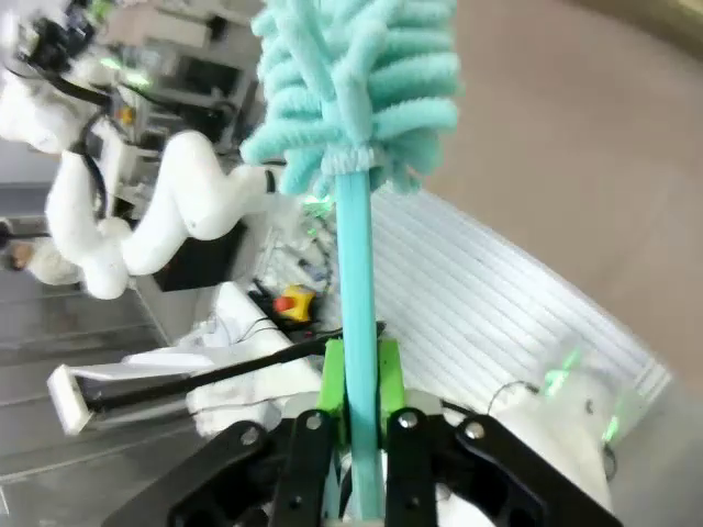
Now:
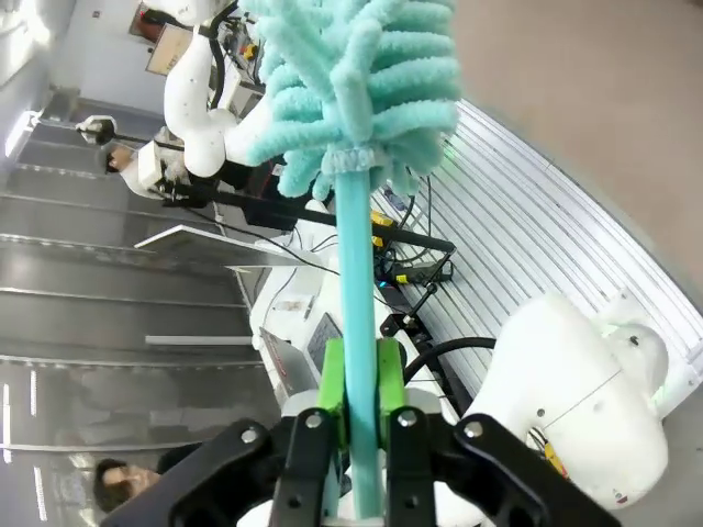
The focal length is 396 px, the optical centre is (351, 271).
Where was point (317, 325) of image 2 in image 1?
[264, 409]
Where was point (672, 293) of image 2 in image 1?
[609, 330]
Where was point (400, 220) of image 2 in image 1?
[321, 290]
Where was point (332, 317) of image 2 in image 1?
[272, 402]
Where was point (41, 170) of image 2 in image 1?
out of view
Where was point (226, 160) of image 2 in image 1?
[130, 276]
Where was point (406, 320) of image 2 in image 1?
hidden
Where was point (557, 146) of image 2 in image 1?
[473, 218]
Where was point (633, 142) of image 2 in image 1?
[555, 205]
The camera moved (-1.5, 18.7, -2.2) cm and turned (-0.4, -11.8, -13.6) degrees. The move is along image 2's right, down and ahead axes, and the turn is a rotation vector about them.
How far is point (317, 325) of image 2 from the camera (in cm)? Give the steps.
In image 1: (264, 409)
Lens distortion: too large to triangulate
Depth ≈ 112.5 cm
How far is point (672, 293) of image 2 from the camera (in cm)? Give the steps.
In image 1: (609, 330)
Lens distortion: too large to triangulate
Depth ≈ 52.6 cm
